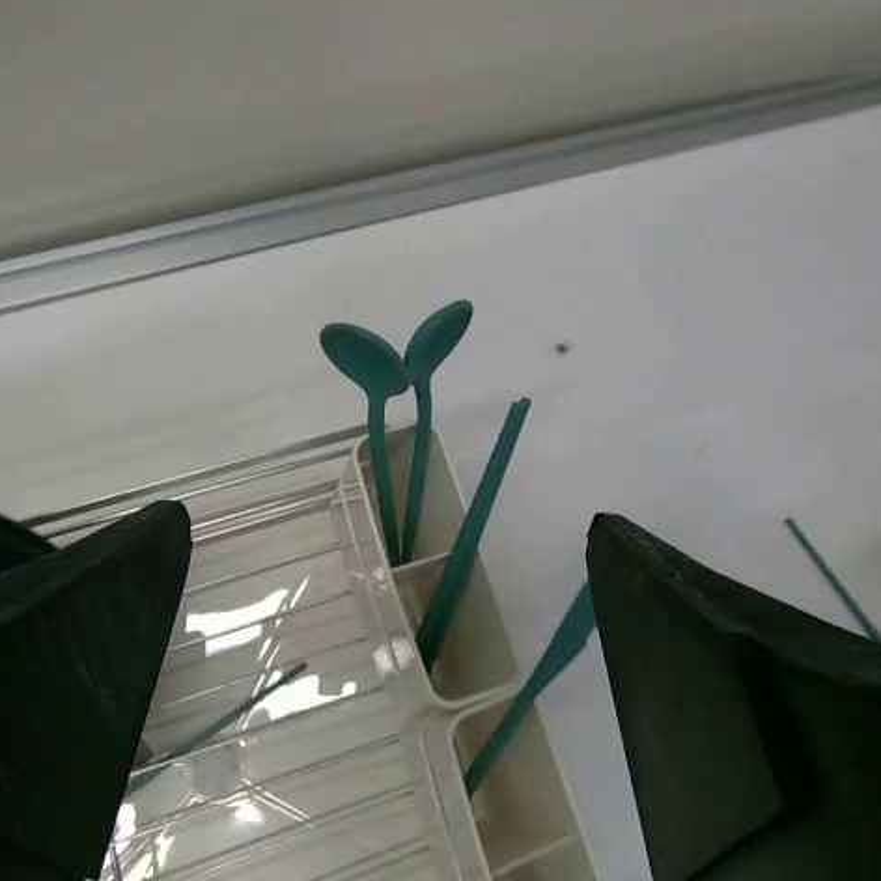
Considering the straight teal handle @ (458, 568) and the thin teal plastic spoon @ (577, 624), which is closer to the gripper's fingertip position?
thin teal plastic spoon
Which horizontal direction in the frame leads the thin teal plastic spoon @ (577, 624) to the slim teal-green plastic utensil @ (366, 359)?
left
To bring the slim teal-green plastic utensil @ (366, 359) over to the straight teal handle @ (458, 568), does the robot need to move it down or up in the image?
down
